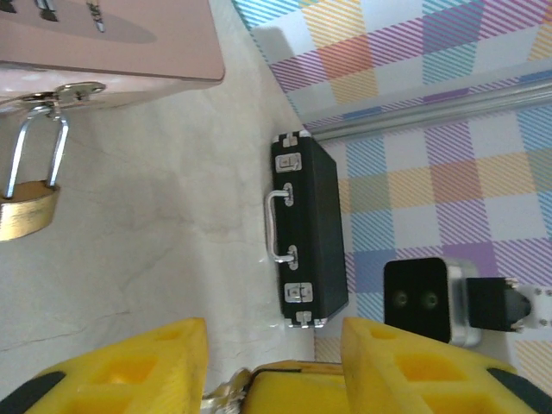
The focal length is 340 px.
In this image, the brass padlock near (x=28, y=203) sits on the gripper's left.
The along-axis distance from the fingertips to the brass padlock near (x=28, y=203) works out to 7.8 centimetres.
